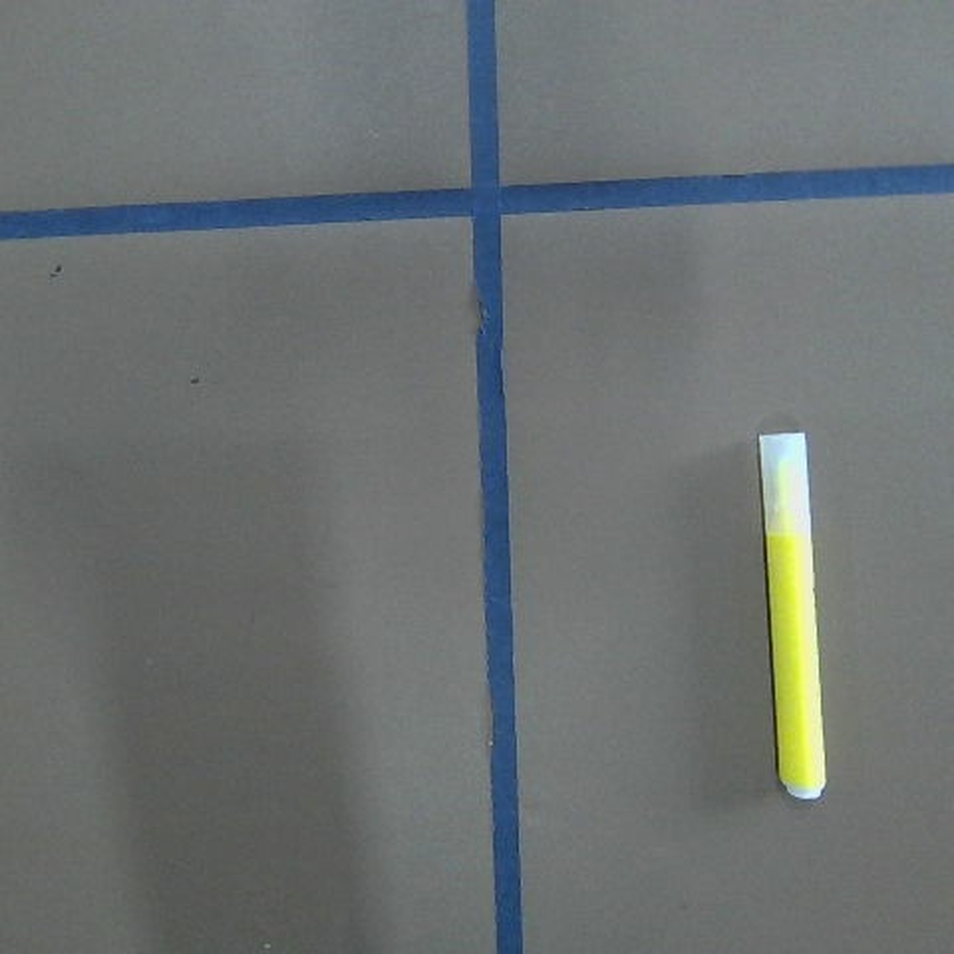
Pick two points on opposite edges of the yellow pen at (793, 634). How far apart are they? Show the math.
Actual size ≈ 13.4 cm
Opposite edges: (782, 433), (803, 798)
Size in the image = √((803 - 782)² + (798 - 433)²) = 366 px
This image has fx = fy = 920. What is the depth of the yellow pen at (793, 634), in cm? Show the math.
Distance from the camera = focal length × actual size / size in the image = 920 × 13.4 / 366 = 33.7 cm
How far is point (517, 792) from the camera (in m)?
0.347
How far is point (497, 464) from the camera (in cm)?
33.9
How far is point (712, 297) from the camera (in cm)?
33.3
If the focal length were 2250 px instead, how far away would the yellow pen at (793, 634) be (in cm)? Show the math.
Distance from the camera = focal length × actual size / size in the image = 2250 × 13.4 / 366 = 82.4 cm
